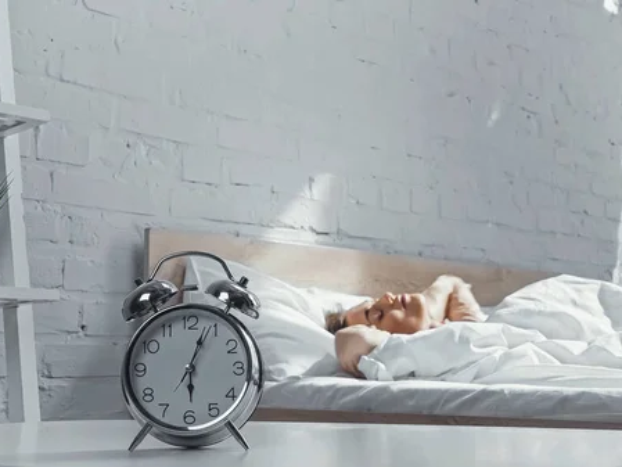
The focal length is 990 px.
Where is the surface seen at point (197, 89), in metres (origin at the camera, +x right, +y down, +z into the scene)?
(-0.29, -0.36, 2.49)

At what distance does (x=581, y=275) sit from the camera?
3638 mm

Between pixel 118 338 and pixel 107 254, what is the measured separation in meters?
0.20

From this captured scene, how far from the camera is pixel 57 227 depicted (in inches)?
86.4

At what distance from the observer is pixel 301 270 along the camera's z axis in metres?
2.56

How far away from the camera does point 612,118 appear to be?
3928 millimetres

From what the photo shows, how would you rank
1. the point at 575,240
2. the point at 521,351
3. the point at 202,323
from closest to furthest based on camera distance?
the point at 202,323
the point at 521,351
the point at 575,240

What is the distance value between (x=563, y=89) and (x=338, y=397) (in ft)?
7.26

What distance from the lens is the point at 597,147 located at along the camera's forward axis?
12.5 ft

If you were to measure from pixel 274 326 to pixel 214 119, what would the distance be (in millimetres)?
626

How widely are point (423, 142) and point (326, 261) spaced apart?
644 mm

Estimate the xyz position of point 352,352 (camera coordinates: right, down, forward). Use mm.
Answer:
(85, 243, 2023)

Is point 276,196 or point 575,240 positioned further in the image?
point 575,240

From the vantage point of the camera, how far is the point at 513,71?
348 cm

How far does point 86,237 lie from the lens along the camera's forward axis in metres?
2.24

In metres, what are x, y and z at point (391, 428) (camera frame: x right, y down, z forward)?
(0.09, 0.22, 1.11)

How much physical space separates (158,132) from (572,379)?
1.19 meters

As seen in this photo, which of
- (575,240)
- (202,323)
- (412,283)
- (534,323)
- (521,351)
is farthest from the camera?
(575,240)

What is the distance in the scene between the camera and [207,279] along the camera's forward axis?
7.38 feet

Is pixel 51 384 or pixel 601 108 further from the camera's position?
pixel 601 108

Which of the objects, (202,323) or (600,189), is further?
(600,189)

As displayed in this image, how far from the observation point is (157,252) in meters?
2.28

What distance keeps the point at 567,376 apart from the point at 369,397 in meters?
0.35
